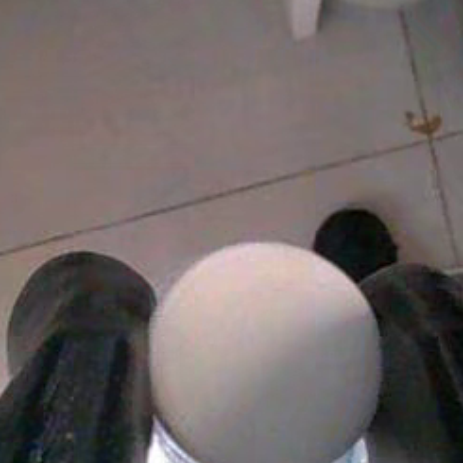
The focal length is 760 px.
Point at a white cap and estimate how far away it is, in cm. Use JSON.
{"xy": [263, 363], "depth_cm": 8.4}
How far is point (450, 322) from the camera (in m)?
0.079
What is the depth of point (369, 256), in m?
0.600
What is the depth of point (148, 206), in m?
0.646
